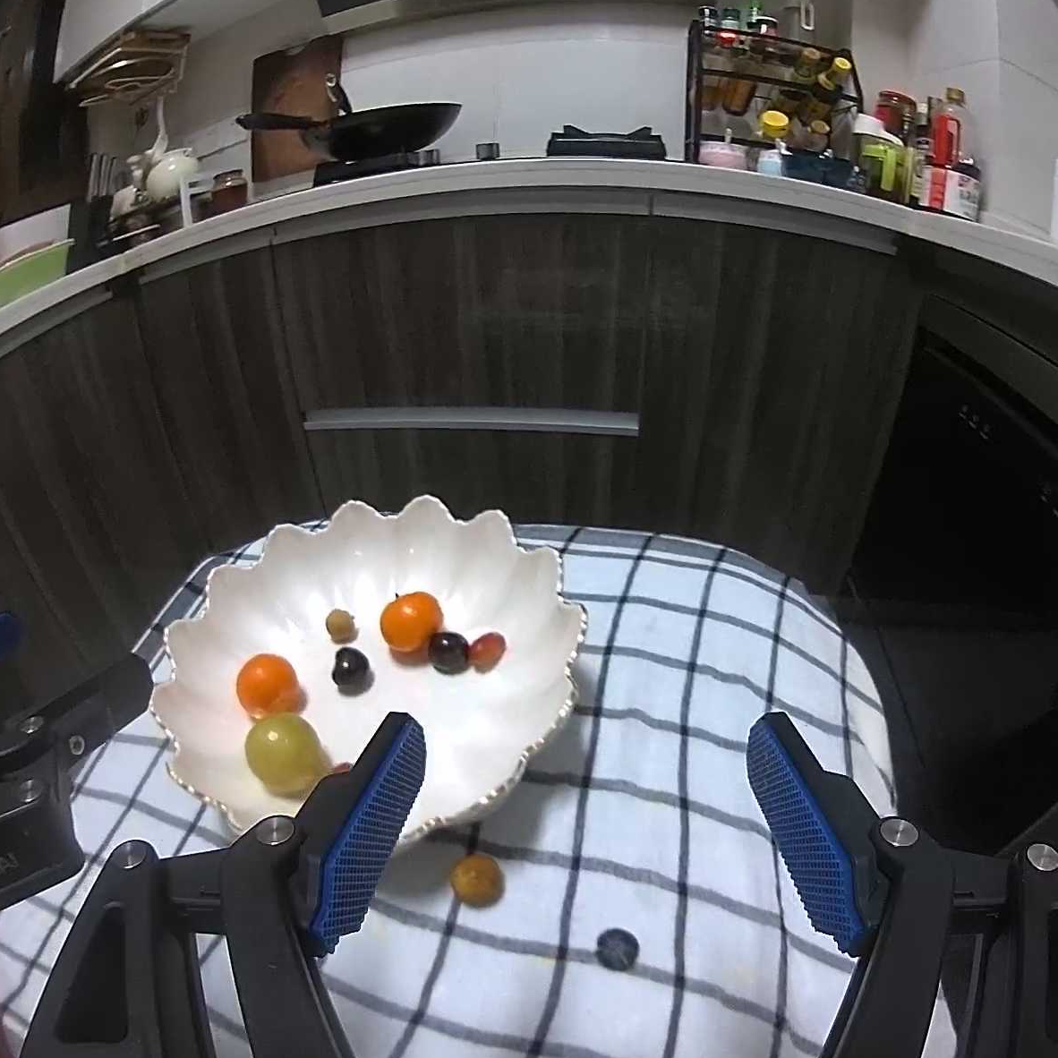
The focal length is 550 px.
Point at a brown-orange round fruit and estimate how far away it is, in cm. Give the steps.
Pixel: (411, 620)
Edges: (402, 595), (420, 649)
Apparent span = sqrt((420 - 402)**2 + (649 - 595)**2) = 57 px
Real span ~ 3.8 cm
Depth = focal length * real span / apparent span = 550 * 3.8 / 57 = 36.7 cm
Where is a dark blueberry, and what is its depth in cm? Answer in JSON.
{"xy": [615, 943], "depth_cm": 22.2}
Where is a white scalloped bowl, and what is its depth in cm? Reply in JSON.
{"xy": [490, 720], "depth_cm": 33.5}
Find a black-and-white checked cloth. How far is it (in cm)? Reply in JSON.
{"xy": [630, 826], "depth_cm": 28.6}
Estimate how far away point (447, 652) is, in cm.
35.6
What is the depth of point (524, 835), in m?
0.28
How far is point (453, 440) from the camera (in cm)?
87.7
